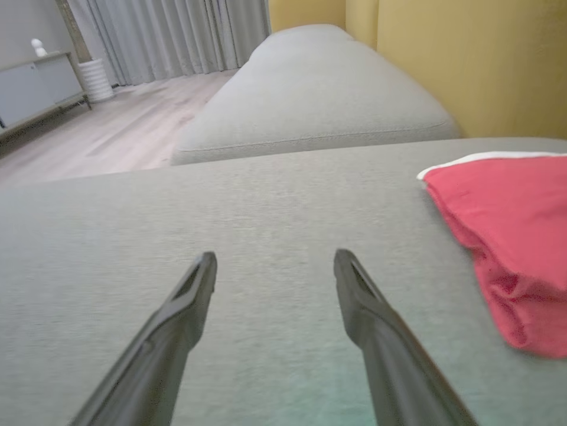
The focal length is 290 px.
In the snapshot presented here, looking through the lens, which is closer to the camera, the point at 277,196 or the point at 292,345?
the point at 292,345

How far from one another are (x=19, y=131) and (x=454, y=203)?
3343 millimetres

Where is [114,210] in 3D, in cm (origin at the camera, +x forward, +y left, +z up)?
(28.9, 17.3, 0.2)

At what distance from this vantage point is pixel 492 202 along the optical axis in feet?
0.635

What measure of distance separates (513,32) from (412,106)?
0.170 m

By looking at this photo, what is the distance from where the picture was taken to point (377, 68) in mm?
795

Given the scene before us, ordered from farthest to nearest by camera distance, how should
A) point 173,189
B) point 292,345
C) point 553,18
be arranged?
point 553,18 > point 173,189 > point 292,345

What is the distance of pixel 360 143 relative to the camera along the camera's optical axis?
0.525 meters

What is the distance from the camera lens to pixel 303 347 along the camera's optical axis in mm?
151

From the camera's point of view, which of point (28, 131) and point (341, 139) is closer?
point (341, 139)

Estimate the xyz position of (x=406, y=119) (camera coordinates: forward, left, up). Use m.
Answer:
(0.526, -0.213, 0.161)

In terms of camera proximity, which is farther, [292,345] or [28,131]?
[28,131]

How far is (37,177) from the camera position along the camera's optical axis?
4.883 feet

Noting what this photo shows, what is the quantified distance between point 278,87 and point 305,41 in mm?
864

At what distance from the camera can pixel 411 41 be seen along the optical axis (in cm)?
85.5

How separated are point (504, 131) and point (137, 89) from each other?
356.0 cm

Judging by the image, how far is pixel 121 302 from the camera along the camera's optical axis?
186mm

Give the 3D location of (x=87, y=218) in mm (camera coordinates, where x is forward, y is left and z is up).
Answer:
(284, 199, -5)

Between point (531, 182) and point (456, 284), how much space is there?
85 mm

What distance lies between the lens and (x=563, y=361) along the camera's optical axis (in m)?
0.134

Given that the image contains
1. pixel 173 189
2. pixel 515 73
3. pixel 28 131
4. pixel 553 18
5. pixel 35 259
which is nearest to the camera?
pixel 35 259

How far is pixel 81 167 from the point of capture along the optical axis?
1.518 metres

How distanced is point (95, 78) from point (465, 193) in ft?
11.603
